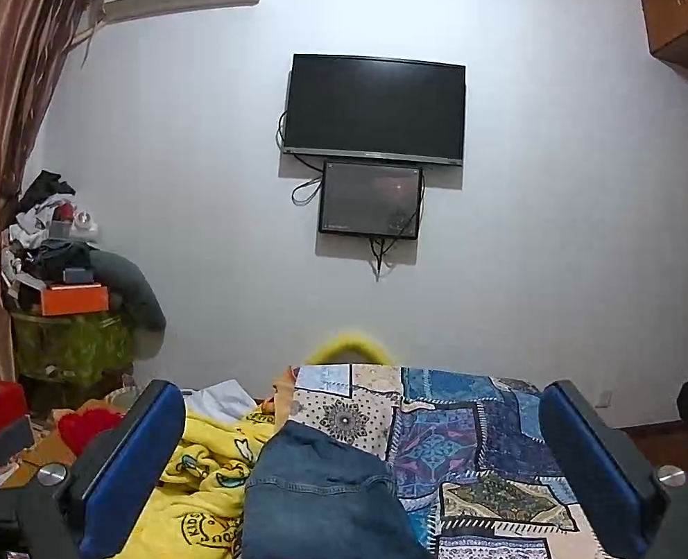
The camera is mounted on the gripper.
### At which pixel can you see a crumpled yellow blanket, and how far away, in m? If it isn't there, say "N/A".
(167, 517), 0.5 m

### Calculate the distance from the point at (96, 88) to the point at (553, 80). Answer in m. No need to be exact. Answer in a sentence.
A string stretched from the point at (96, 88) to the point at (553, 80) would measure 2.2 m.

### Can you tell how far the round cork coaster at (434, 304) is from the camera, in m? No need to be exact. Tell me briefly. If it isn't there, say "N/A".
N/A

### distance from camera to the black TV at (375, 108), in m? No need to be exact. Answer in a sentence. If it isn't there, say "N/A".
In camera coordinates, the black TV at (375, 108) has a depth of 1.6 m.

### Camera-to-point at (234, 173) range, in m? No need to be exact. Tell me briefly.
The scene depth at the point at (234, 173) is 1.7 m.

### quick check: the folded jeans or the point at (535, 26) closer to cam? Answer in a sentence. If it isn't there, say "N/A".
In this photo, of the folded jeans and the point at (535, 26), the one closer to the camera is the folded jeans.

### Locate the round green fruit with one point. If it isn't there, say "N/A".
N/A

